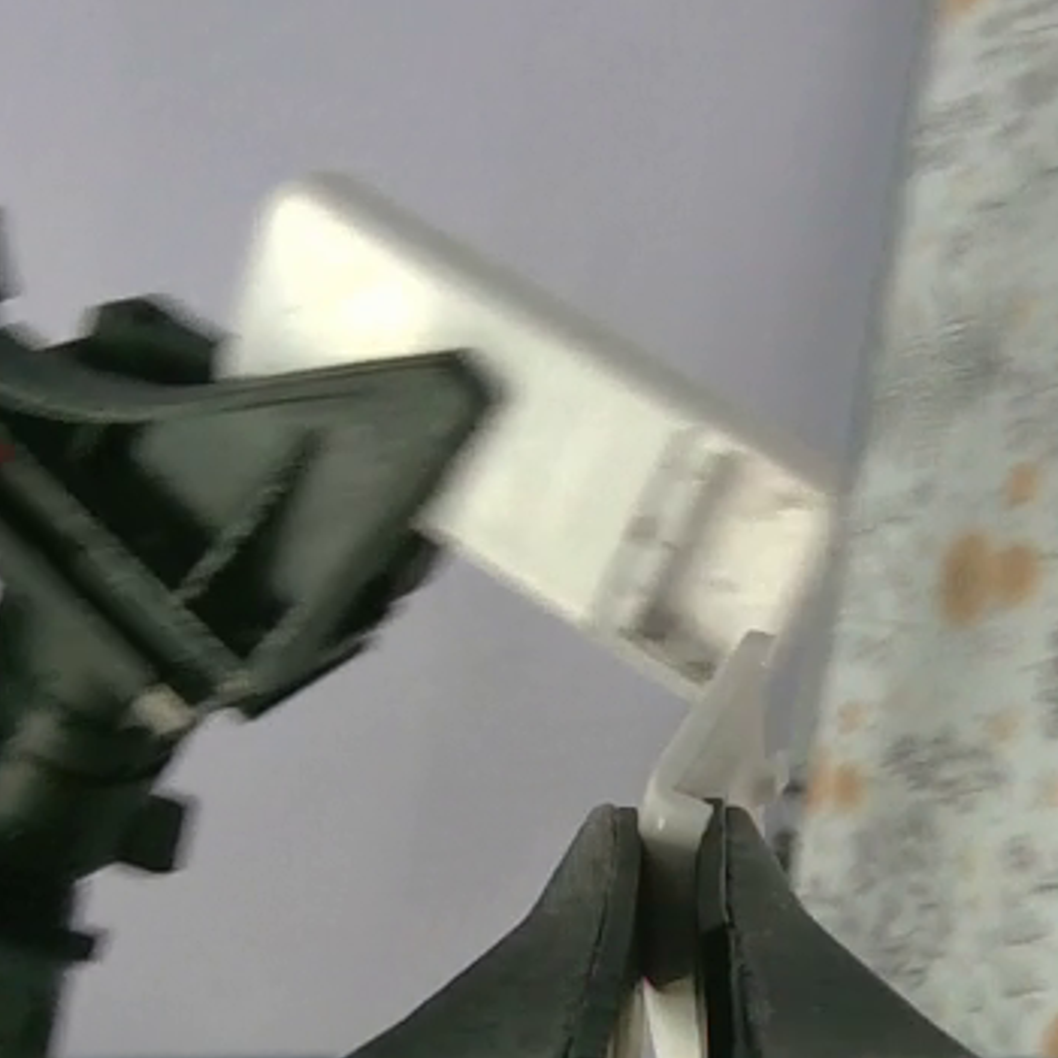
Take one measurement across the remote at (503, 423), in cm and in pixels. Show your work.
Actual size ≈ 13.3 cm
Endpoints: (244, 259), (799, 610)
Apparent size = √((799 - 244)² + (610 - 259)²) = 657 px
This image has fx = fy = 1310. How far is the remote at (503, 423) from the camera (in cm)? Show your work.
Depth = focal length · actual size / apparent size = 1310 · 13.3 / 657 = 26.5 cm
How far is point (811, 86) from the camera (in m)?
0.76
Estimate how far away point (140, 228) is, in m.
0.66
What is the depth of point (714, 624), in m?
0.26
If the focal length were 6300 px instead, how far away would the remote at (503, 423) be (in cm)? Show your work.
Depth = focal length · actual size / apparent size = 6300 · 13.3 / 657 = 127.5 cm
